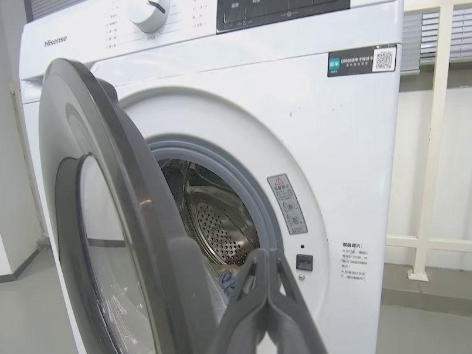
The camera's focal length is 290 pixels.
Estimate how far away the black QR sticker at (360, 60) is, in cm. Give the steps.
Actual size ≈ 6.8 cm
Edge pixels: (328, 63), (396, 57)
Size in pixels = √((396 − 328)² + (63 − 57)²) = 68 px
Distance = focal length × actual size ÷ size in pixels = 290 × 6.8 ÷ 68 = 29.0 cm
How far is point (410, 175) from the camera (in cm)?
102.7
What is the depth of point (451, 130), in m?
0.97
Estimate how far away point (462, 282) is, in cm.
103.1
